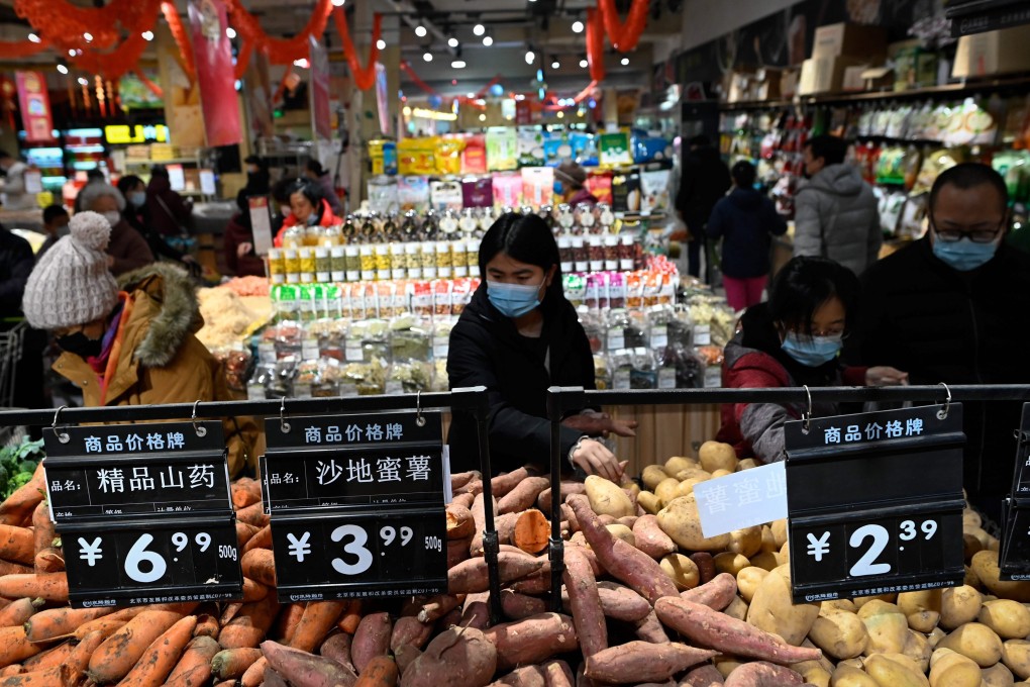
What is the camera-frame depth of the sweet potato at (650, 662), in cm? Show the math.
Edges: (584, 664), (716, 654)
Real size across the view ≈ 22.1 cm
Size in pixels = √((716 - 584)² + (664 - 654)²) = 132 px
Focal length ≈ 800 px
Distance = focal length × real size / size in pixels = 800 × 22.1 / 132 = 133.9 cm
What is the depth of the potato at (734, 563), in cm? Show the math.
Edges: (715, 555), (750, 565)
Real size across the view ≈ 7.4 cm
Size in pixels = √((750 - 715)² + (565 - 555)²) = 36 px
Distance = focal length × real size / size in pixels = 800 × 7.4 / 36 = 164.4 cm
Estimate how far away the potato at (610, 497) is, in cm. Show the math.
Edges: (584, 489), (636, 512)
Real size across the view ≈ 12.4 cm
Size in pixels = √((636 - 584)² + (512 - 489)²) = 57 px
Distance = focal length × real size / size in pixels = 800 × 12.4 / 57 = 174.0 cm
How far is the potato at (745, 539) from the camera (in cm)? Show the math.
Edges: (728, 542), (762, 542)
Real size across the view ≈ 6.8 cm
Size in pixels = 762 - 728 = 34 px
Distance = focal length × real size / size in pixels = 800 × 6.8 / 34 = 160.0 cm
